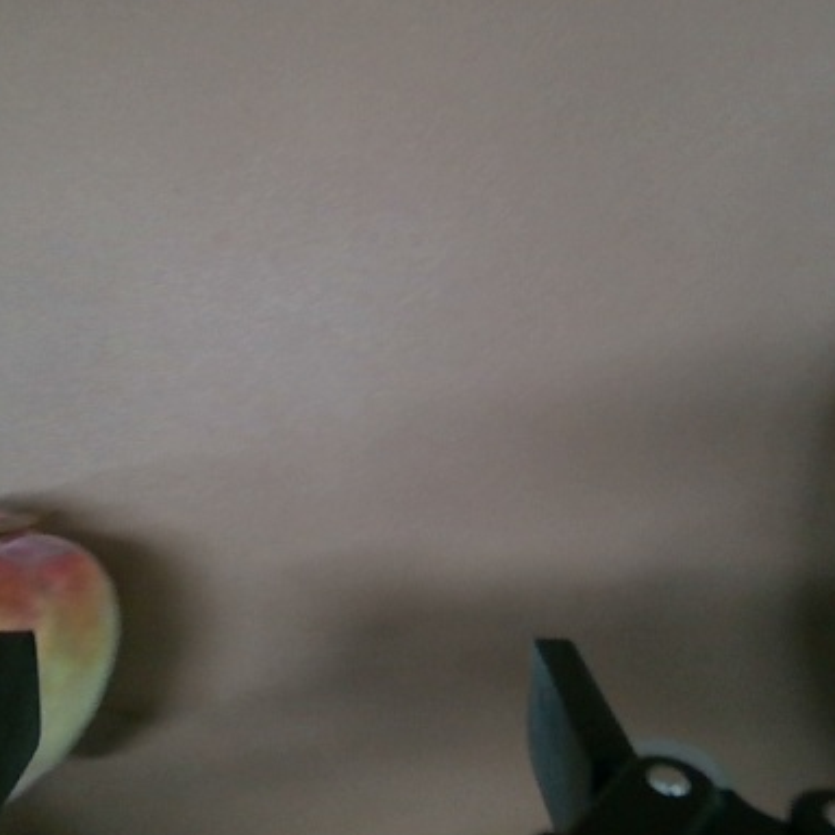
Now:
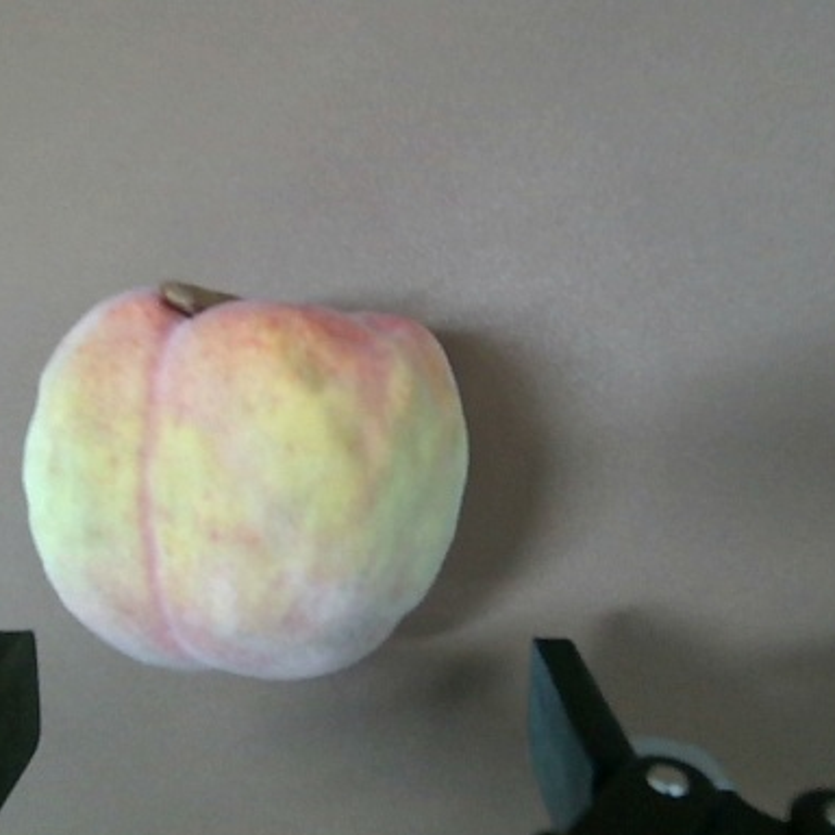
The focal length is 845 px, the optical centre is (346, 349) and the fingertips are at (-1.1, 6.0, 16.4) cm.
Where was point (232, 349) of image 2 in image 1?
out of view
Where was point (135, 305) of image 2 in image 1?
out of view
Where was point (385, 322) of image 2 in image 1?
[52, 572]
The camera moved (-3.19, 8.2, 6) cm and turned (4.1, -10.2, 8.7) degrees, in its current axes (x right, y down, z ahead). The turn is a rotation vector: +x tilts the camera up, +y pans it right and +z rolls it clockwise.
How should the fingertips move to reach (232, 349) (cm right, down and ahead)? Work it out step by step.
In image 1: out of view, so can't triangulate
Estimated depth ≈ 13.0 cm
Right of the camera = (x − centre x) × depth / focal length = (232 − 346) × 13.0 / 845 = -1.8 cm
Down from the camera = (y − centre y) × depth / focal length = (349 − 349) × 13.0 / 845 = 0.0 cm
From the fingertips = (right, down, depth) − fingertips = (-1.8, 0.0, 13.0) − (-1.1, 6.0, 16.4) = (-0.7, -6.0, -3.4) cm
Would closing now pinch that exact spot? no
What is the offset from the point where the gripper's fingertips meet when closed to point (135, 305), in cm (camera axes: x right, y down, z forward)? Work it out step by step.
In image 1: out of view, so can't triangulate
Estimated depth ≈ 14.4 cm
Right of the camera = (x − centre x) × depth / focal length = (135 − 346) × 14.4 / 845 = -3.6 cm
Down from the camera = (y − centre y) × depth / focal length = (305 − 349) × 14.4 / 845 = -0.7 cm
From the fingertips = (right, down, depth) − fingertips = (-3.6, -0.7, 14.4) − (-1.1, 6.0, 16.4) = (-2.5, -6.7, -2.0) cm
Would closing now pinch that exact spot? no
